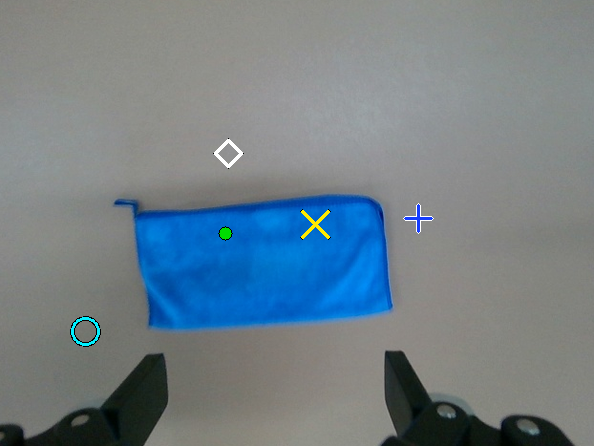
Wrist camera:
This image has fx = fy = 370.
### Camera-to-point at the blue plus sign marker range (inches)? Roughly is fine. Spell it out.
seventeen inches

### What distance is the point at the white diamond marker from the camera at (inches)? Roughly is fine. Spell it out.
seventeen inches

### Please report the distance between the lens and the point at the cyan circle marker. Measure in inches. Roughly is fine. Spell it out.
eighteen inches

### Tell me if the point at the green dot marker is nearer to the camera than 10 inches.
nope

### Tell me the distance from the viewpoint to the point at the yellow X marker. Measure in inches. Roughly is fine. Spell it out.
seventeen inches

